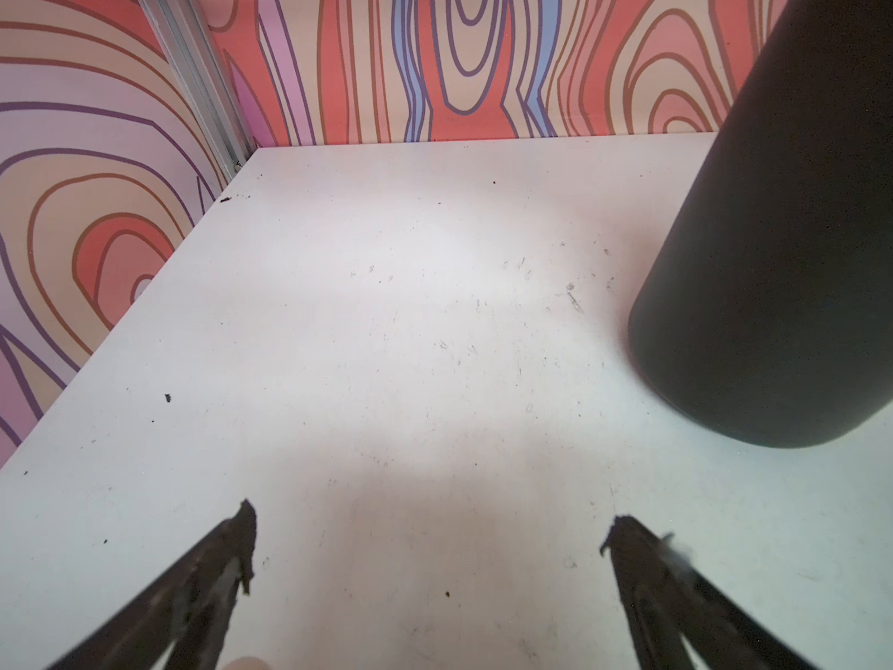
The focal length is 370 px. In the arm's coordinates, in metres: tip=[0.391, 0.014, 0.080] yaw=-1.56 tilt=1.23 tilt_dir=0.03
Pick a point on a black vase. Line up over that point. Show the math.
Black vase: at (793, 261)
Spot straight below the gripper: (437, 599)
Offset right in the image ≈ 0.119 m
Offset up in the image ≈ 0.066 m
Image right, in the arm's axes = (cos(yaw), sin(yaw)) = (cos(-1.56), sin(-1.56)) = (0.011, -1.000)
Image up, in the arm's axes = (-sin(yaw), cos(yaw)) = (1.000, 0.011)
Move = offset right * image right + offset up * image up = 0.119 * (0.011, -1.000) + 0.066 * (1.000, 0.011) = (0.067, -0.118) m
Goal = tip + move = (0.391, 0.014) + (0.067, -0.118) = (0.458, -0.104) m
Distance to move = sqrt(0.067^2 + (-0.118)^2) = 0.136 m
Lined up before the move (within 0.02 m)? 0.136 >= 0.02, so no
